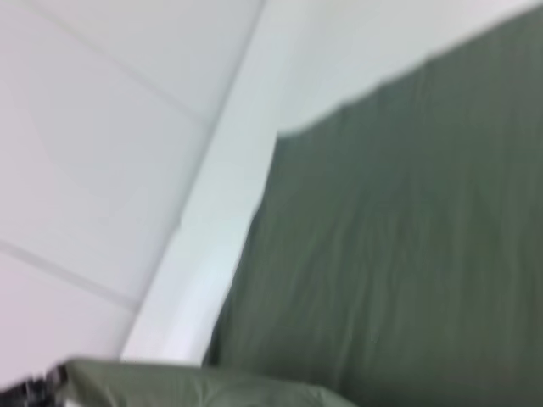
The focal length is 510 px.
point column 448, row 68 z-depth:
51.0 cm
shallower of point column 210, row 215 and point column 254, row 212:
point column 254, row 212
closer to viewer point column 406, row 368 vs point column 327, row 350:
point column 406, row 368
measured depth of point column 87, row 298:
89.2 cm
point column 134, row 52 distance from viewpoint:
99.7 cm
